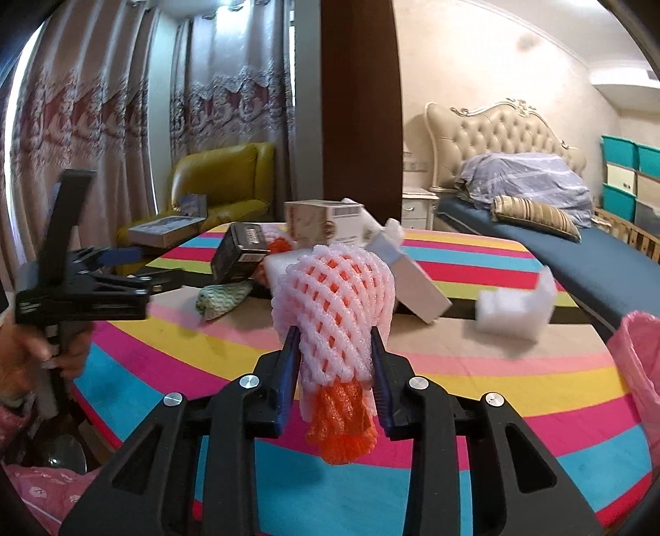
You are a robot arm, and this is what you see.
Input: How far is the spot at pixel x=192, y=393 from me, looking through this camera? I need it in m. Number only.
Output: 0.177
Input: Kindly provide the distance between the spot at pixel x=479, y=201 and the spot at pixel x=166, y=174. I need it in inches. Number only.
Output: 91.5
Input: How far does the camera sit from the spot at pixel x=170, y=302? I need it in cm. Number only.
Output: 31.2
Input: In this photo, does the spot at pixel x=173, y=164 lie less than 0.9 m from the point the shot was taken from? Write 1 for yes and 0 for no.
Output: 0
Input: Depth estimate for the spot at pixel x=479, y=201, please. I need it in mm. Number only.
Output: 1404
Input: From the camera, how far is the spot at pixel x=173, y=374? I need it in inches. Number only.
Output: 7.6
